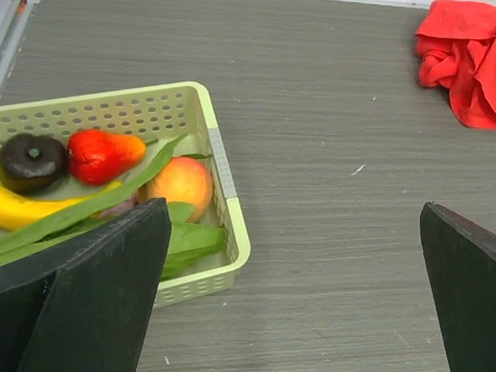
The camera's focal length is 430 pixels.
gap between jaw tips and the pale green basket at pixel (168, 110) (centimeters)?

34.9 cm.

Forward distance along the gripper's pointing direction, fingertips to the orange-pink fruit at pixel (185, 181) (centimeters)?

15.5 cm.

The distance from the gripper fingertips to the yellow banana at pixel (9, 210) is what (centimeters)?

35.8 cm.

